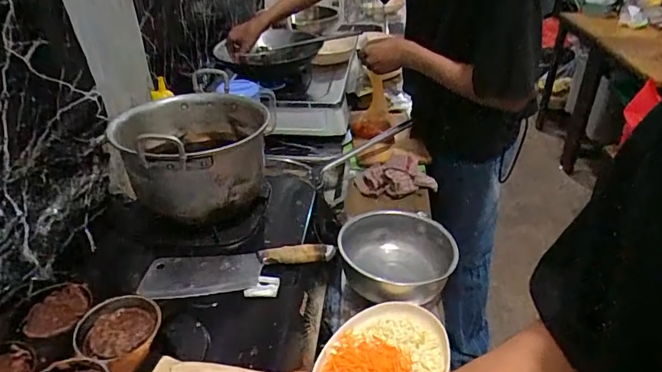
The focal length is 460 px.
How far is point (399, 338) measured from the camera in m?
0.65

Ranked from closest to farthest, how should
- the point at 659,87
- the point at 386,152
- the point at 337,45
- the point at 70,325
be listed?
the point at 70,325 → the point at 386,152 → the point at 337,45 → the point at 659,87

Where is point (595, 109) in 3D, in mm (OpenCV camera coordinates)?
(1156, -335, 2020)

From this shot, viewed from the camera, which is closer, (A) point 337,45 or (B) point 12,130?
(B) point 12,130

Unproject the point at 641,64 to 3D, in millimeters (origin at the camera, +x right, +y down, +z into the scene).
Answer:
(1208, -472, 1798)

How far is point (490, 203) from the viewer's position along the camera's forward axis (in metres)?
1.19

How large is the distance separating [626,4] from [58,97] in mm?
2293

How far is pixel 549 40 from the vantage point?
2354 millimetres

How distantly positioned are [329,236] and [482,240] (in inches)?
24.12

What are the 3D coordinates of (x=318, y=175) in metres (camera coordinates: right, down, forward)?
(-0.028, -0.023, 1.007)

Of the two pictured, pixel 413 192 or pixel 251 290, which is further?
pixel 413 192

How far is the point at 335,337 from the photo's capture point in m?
0.64

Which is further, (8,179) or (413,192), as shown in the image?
(413,192)

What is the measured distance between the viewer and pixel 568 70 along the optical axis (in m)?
2.41

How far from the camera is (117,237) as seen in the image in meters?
0.77

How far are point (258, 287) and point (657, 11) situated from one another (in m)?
2.17

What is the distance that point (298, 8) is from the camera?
117.2 cm

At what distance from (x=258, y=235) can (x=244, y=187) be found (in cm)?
8.3

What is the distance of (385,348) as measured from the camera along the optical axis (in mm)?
630

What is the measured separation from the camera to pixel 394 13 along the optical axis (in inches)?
76.48

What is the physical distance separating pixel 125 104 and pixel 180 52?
0.31 m

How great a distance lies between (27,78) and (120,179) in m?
0.21

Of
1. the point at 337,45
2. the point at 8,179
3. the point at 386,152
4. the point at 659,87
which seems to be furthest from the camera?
the point at 659,87
